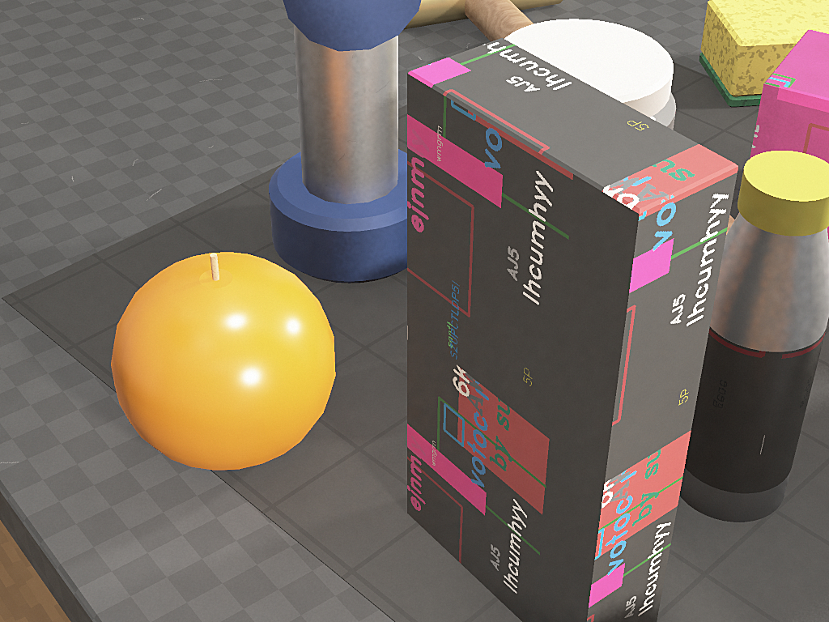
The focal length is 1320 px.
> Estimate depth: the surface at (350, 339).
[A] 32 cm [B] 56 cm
[B] 56 cm
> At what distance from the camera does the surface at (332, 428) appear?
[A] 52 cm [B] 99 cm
[A] 52 cm
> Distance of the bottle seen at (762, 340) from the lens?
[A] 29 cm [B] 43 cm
[B] 43 cm
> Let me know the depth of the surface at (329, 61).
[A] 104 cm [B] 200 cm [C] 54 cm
[C] 54 cm
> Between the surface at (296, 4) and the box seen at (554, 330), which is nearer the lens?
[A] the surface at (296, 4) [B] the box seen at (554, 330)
[B] the box seen at (554, 330)
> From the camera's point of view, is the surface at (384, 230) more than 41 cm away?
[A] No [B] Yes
[B] Yes
